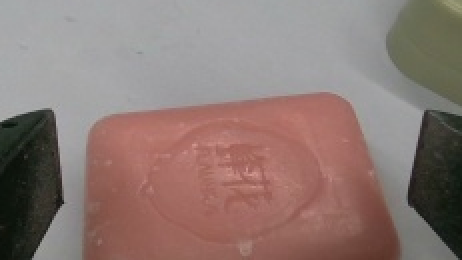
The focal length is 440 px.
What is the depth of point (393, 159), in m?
0.143
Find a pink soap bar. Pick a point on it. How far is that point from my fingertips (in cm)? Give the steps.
Where the fingertips would meet: at (233, 143), depth ≈ 11.2 cm
Pink soap bar: at (237, 213), depth ≈ 10.6 cm
Ahead = object depth - fingertip depth = 10.6 - 11.2 = -0.6 cm
Right of the fingertips ≈ 0.0 cm
Down from the fingertips ≈ 1.7 cm
Straight-line distance = √(ahead² + right² + down²) = √((-0.6)² + 0.0² + 1.7²) = 1.8 cm
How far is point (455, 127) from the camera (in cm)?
8.5
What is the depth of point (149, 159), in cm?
11.4
